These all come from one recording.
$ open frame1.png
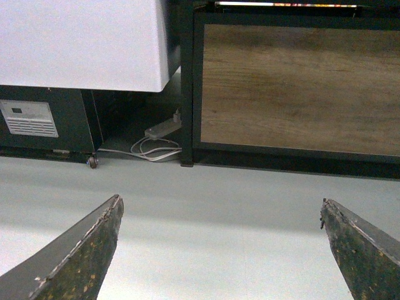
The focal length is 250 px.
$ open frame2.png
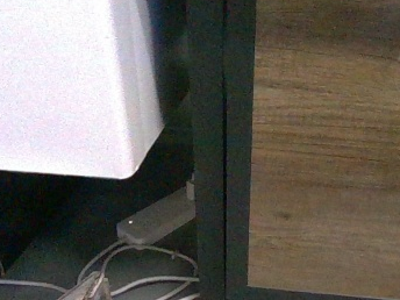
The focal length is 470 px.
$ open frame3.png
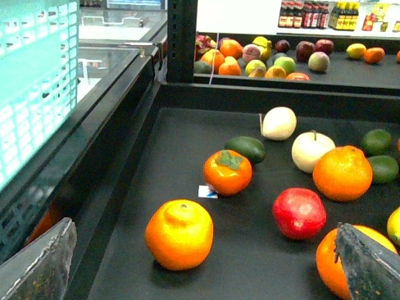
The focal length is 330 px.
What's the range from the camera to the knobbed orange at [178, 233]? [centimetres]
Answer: 44.7
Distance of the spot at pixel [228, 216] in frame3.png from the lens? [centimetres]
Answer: 59.1
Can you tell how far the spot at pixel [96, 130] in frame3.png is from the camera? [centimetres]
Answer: 48.3
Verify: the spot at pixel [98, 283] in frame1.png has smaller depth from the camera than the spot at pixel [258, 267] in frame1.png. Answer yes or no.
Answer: Yes
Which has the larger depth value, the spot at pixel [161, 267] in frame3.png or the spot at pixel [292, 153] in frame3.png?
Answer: spot at pixel [292, 153] in frame3.png
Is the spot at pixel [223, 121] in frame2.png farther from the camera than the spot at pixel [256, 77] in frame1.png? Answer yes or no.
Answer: No
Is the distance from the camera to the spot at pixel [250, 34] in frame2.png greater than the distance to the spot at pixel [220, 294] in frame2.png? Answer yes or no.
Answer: No
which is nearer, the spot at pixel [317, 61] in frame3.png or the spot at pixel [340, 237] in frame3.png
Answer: spot at pixel [340, 237] in frame3.png
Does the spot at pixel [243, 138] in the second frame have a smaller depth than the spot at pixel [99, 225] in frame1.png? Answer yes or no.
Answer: No
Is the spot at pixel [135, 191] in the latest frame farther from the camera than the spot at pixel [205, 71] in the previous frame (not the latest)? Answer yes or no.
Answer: Yes
